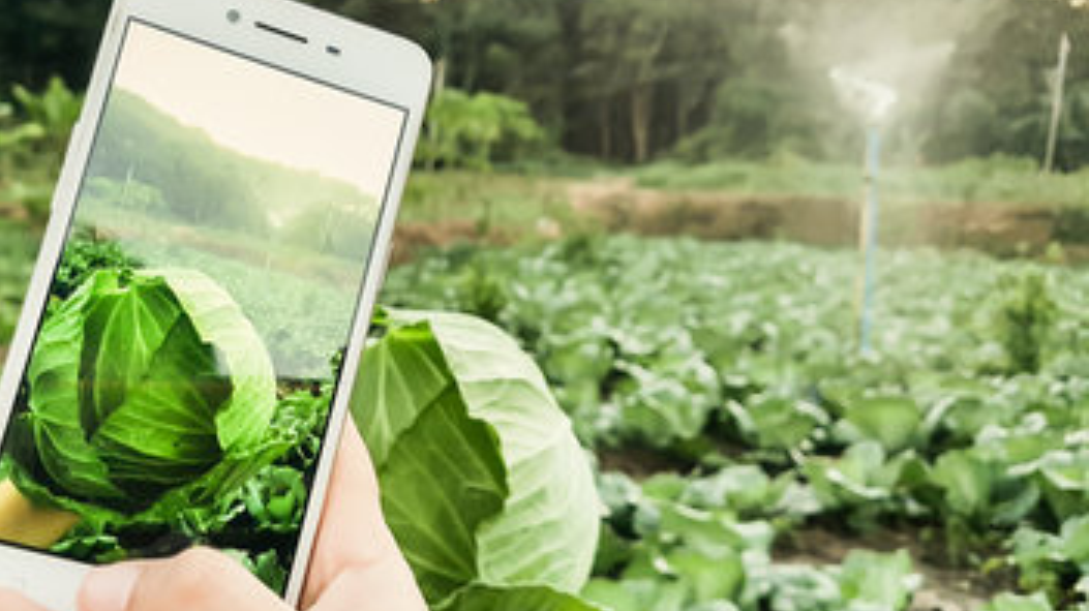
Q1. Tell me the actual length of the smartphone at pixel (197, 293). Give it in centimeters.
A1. about 13.9 cm

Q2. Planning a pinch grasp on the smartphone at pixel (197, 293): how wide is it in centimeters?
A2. about 7.2 cm

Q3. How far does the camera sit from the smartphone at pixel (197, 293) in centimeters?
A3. about 42.9 cm

